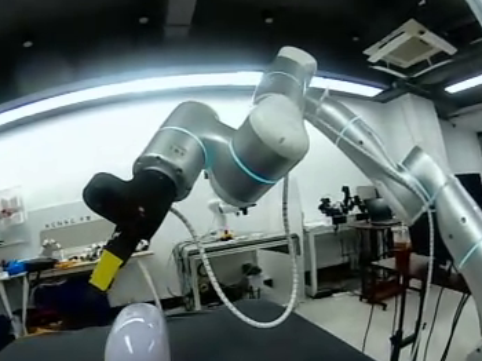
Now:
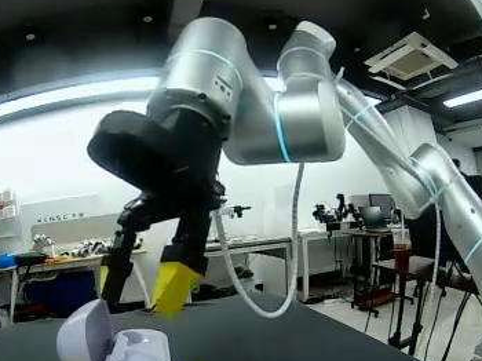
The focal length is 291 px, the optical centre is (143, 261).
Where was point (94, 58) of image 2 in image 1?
[93, 62]
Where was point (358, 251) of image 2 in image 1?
[366, 243]
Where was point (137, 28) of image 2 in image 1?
[134, 29]
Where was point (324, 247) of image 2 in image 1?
[331, 240]
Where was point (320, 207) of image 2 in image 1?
[325, 200]
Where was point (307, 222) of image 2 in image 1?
[313, 216]
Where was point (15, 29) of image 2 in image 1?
[12, 36]
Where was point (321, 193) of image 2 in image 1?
[327, 185]
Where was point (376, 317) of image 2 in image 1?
[384, 310]
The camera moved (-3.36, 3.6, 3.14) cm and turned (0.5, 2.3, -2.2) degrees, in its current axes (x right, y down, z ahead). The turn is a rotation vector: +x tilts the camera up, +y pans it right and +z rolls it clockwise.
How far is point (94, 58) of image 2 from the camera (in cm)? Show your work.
In image 1: (93, 62)
Lens distortion: too large to triangulate
Depth ≈ 255.9 cm
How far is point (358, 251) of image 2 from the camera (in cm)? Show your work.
In image 1: (366, 243)
Lens distortion: too large to triangulate
Depth ≈ 286.2 cm
